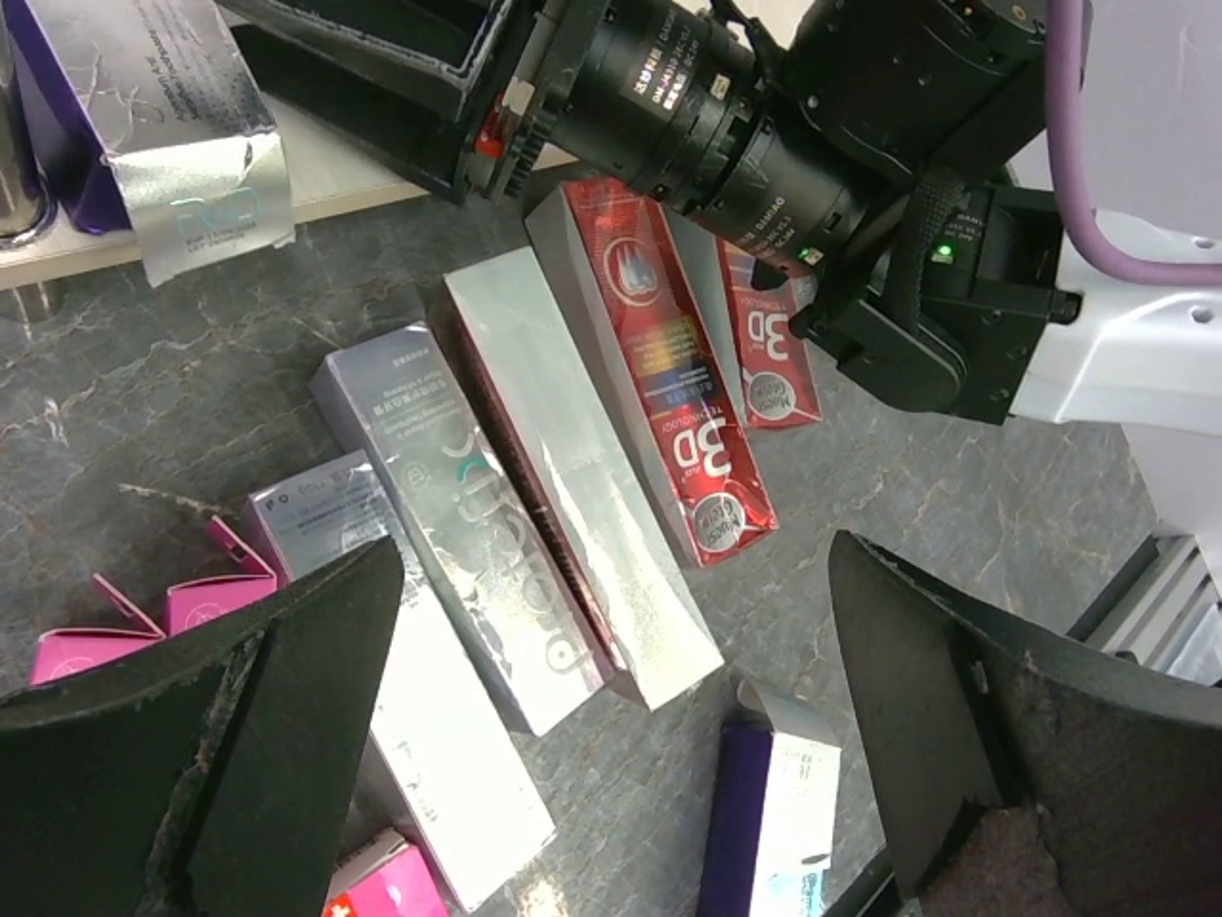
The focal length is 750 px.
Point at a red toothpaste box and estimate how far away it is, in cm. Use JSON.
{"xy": [604, 243], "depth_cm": 36.2}
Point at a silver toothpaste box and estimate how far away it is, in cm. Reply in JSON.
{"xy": [392, 402], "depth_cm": 29.0}
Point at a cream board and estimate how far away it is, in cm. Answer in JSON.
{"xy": [337, 180], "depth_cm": 26.7}
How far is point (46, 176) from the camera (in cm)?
21.3
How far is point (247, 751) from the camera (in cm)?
8.9
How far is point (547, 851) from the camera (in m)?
0.32
